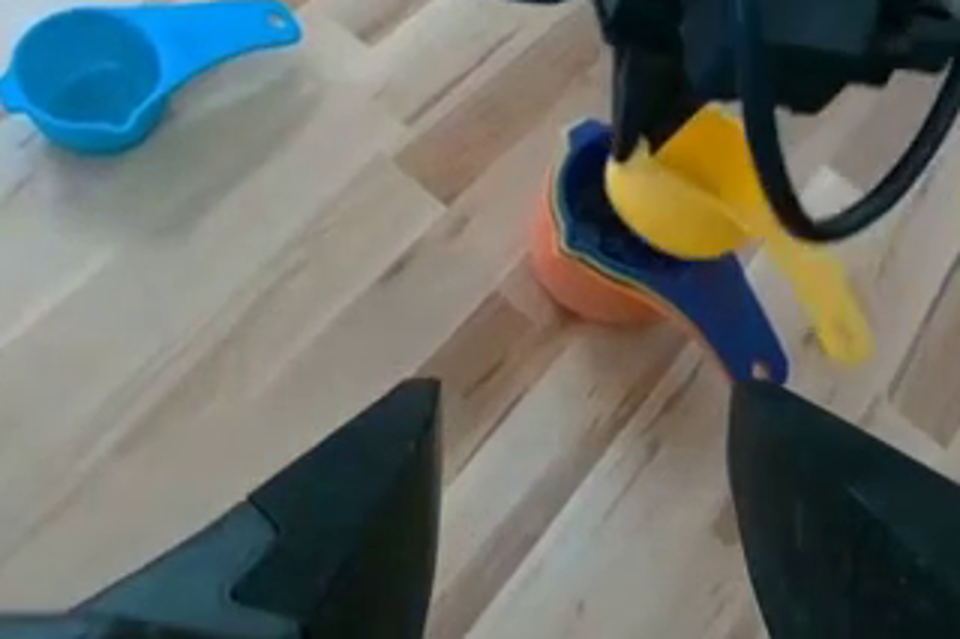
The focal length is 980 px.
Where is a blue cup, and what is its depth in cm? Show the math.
Position in the image: (106, 55)
Edge pixels: (145, 7), (152, 129)
Apparent size = √((152 - 145)² + (129 - 7)²) = 122 px
Physical size ≈ 5.9 cm
Depth = focal length · physical size / apparent size = 980 · 5.9 / 122 = 47.4 cm
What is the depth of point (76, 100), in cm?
45.2
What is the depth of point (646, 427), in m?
0.454
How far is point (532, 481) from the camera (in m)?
0.431
